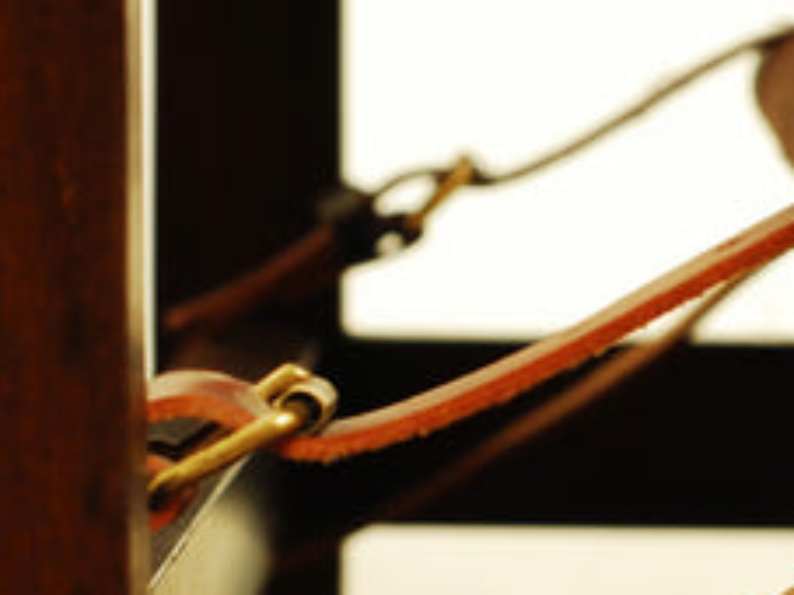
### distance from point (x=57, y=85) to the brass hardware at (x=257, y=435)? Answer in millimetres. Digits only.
57

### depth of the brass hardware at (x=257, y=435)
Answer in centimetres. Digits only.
40.5

